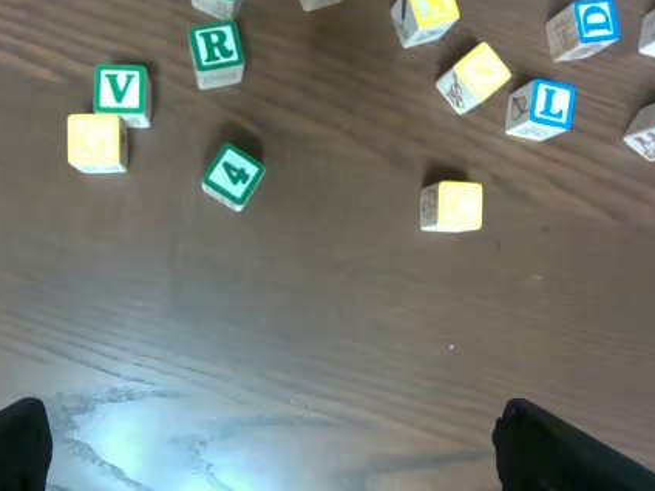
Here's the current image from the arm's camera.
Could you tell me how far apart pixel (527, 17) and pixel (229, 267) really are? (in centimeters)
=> 28.3 centimeters
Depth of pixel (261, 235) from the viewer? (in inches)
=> 13.2 inches
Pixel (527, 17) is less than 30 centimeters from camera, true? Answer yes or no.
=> no
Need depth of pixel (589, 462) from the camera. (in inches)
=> 2.9 inches
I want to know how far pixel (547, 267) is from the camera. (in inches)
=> 14.9 inches
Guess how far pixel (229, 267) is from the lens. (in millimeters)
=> 329 millimeters
